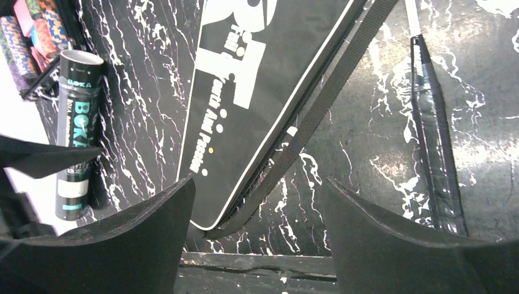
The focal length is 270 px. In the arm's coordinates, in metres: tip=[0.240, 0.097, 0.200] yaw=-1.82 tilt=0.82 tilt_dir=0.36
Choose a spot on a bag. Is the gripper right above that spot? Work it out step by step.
Bag: pixel (278, 38)
Spot straight below the gripper: (343, 137)
Offset right in the picture ≈ -0.080 m
Offset up in the picture ≈ 0.113 m
Picture right, in the arm's axes = (cos(yaw), sin(yaw)) = (cos(-1.82), sin(-1.82)) = (-0.247, -0.969)
Picture up, in the arm's axes = (-sin(yaw), cos(yaw)) = (0.969, -0.247)
Move = offset right * picture right + offset up * picture up = -0.080 * (-0.247, -0.969) + 0.113 * (0.969, -0.247) = (0.129, 0.050) m
Goal = tip + move = (0.240, 0.097) + (0.129, 0.050) = (0.369, 0.147) m
Distance to move = sqrt(0.129^2 + 0.050^2) = 0.138 m
Lined up (within 0.02 m)? 0.138 >= 0.02, so no
